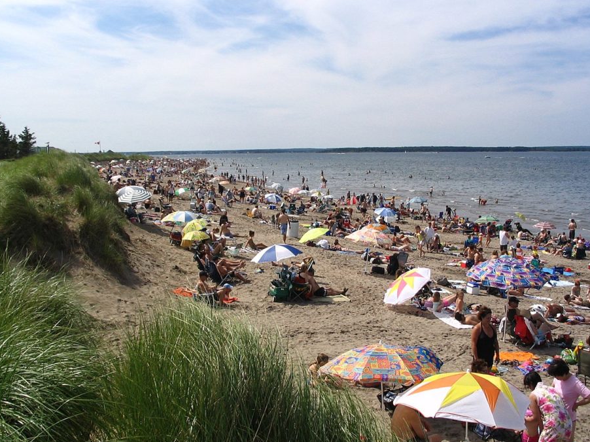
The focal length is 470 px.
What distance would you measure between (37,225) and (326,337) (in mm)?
6065

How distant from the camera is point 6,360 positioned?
322 centimetres

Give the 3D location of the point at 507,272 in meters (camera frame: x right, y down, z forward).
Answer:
(4.72, 1.14, 10.43)

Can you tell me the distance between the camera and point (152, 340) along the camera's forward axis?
349 cm

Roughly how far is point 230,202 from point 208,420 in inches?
1160

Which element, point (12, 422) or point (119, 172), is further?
point (119, 172)

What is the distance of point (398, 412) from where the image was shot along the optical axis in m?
4.74

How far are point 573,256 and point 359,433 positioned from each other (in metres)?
20.8

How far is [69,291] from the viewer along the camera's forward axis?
597 cm

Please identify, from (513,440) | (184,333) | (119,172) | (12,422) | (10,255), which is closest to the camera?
(12,422)

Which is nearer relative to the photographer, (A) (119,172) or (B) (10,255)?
(B) (10,255)

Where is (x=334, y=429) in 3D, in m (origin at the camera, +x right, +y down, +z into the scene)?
(0.27, 1.40, 3.19)

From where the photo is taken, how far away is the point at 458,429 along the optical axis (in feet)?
19.8

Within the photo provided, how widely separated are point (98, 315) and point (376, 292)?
6.91 m

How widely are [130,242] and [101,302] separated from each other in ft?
14.8

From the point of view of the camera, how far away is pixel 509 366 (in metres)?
7.83

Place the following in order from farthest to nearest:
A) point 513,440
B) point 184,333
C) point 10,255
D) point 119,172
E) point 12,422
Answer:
1. point 119,172
2. point 10,255
3. point 513,440
4. point 184,333
5. point 12,422

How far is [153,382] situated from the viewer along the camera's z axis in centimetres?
312

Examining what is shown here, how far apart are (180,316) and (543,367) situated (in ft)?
21.0

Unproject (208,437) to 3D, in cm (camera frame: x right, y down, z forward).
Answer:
(-51, 128, 282)

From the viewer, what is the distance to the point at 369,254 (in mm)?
15684

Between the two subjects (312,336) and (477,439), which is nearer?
(477,439)

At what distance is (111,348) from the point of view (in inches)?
169
